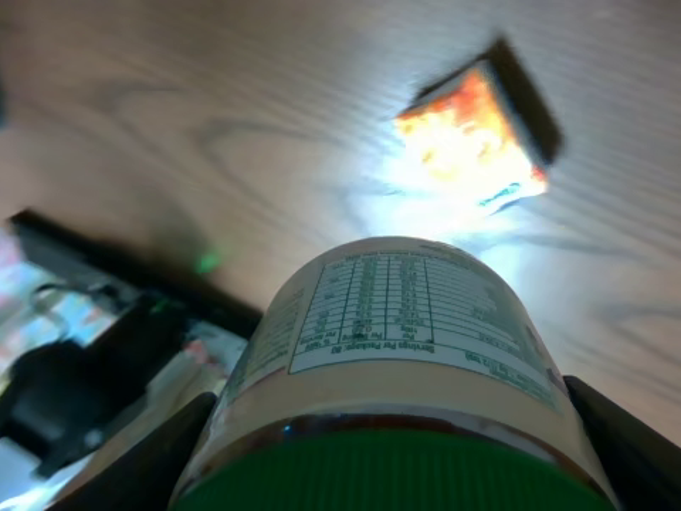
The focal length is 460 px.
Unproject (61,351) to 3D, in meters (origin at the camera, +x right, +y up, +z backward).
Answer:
(-0.216, -0.075, -0.375)

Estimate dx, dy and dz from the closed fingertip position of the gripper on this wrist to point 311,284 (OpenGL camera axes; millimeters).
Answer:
(-14, 28, -2)

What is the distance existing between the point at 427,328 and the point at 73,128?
42.2cm

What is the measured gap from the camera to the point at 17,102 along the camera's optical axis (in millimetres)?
414

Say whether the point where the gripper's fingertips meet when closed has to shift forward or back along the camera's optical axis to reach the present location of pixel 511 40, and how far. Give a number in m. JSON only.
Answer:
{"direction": "forward", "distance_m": 0.123}

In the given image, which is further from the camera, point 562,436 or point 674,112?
point 674,112

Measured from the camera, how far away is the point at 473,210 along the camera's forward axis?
10.96 inches

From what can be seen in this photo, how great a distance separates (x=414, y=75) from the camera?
250 mm

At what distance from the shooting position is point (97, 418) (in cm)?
35.7

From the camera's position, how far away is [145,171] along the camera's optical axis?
0.392 m

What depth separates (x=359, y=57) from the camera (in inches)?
10.12

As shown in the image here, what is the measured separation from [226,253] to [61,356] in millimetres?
145

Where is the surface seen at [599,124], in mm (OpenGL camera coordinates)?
(130, 66, -220)

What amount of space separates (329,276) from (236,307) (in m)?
0.364

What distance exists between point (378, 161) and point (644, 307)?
185 mm

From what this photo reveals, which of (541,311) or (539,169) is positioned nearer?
(539,169)

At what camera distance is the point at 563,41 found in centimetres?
20.8

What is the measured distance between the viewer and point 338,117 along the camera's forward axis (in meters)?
0.285

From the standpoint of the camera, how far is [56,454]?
346 millimetres

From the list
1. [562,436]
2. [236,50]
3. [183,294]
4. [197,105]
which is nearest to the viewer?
[562,436]

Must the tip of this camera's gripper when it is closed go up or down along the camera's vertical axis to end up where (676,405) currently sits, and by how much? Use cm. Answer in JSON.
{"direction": "down", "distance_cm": 6.7}

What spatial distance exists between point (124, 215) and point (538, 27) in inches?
14.91

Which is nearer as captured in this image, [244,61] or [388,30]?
[388,30]

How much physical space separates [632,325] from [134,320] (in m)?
0.411

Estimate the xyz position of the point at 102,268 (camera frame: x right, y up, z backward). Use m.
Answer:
(-0.232, -0.013, -0.471)

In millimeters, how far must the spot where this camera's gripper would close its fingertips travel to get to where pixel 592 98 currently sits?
201

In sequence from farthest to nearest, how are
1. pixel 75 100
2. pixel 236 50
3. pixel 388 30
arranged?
1. pixel 75 100
2. pixel 236 50
3. pixel 388 30
